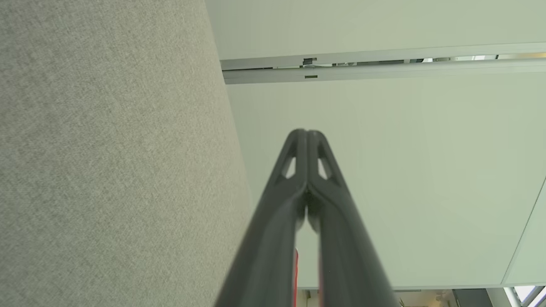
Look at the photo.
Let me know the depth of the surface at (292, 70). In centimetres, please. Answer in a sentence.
Seen from the camera, the surface at (292, 70) lies at a depth of 81.6 centimetres.
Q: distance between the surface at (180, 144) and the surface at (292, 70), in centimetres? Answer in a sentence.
The actual distance between the surface at (180, 144) and the surface at (292, 70) is close to 57.7 centimetres.
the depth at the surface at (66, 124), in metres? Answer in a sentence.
The distance from the camera to the surface at (66, 124) is 0.177 metres.
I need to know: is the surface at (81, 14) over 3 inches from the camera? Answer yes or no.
Yes
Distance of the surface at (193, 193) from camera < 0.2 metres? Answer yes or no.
No
